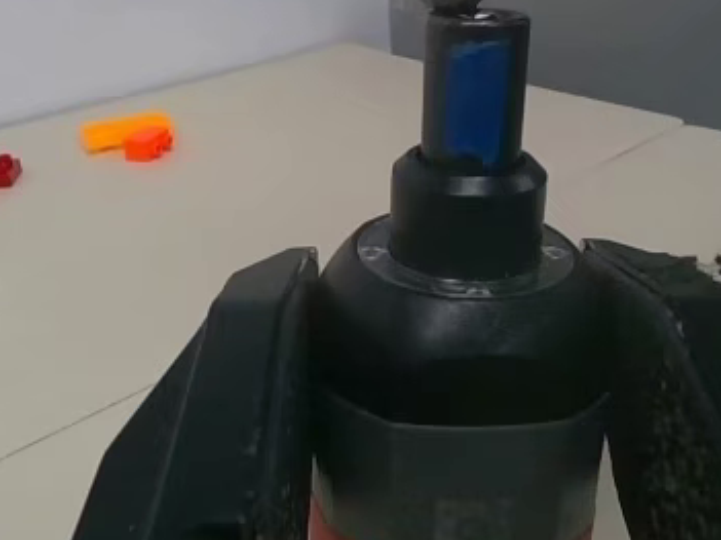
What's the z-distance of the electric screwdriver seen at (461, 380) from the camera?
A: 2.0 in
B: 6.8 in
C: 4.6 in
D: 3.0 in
D: 3.0 in
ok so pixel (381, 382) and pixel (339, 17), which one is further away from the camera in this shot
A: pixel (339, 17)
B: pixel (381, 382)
A: pixel (339, 17)
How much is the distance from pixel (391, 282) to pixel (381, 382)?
0.4 in
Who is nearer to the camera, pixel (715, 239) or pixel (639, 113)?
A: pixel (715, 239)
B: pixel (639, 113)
A: pixel (715, 239)
